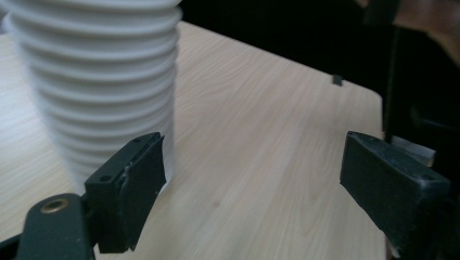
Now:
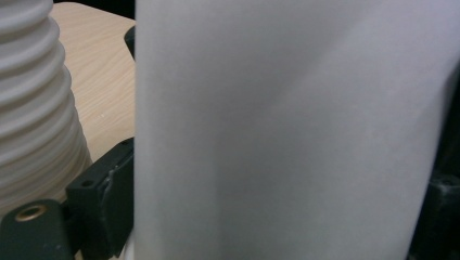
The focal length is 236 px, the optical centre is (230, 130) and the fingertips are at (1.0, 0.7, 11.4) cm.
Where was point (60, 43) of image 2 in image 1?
[178, 47]
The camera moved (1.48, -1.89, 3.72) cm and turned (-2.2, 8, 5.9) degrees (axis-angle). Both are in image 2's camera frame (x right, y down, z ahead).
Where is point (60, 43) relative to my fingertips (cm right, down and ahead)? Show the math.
Same point in image 1: (178, 47)
Lens distortion: small
Corrected for the turn = (178, 47) rotated by (2.2, -8, -5.9) degrees = (132, 41)
Parallax in x = 132 - 60 = 72 px
Pixels from centre = 132 - 230 = -98 px
Depth = (focal length · move right - pixels from centre · move ahead) / parallax = (236 · 1.48 - (-98) · 3.72) / 72 = (349.28 - (-364.56)) / 72 = 713.84 / 72 = 9.9 cm
Right of the camera = (x - centre x) · depth / focal length = (60 - 230) · 9.9 / 236 = -7.1 cm
Down from the camera = (y - centre y) · depth / focal length = (43 - 130) · 9.9 / 236 = -3.6 cm
From the fingertips = (right, down, depth) - fingertips = (-7.1, -3.6, 9.9) - (1.0, 0.7, 11.4) = (-8.1, -4.3, -1.5) cm
Is that point where the fingertips would close? no
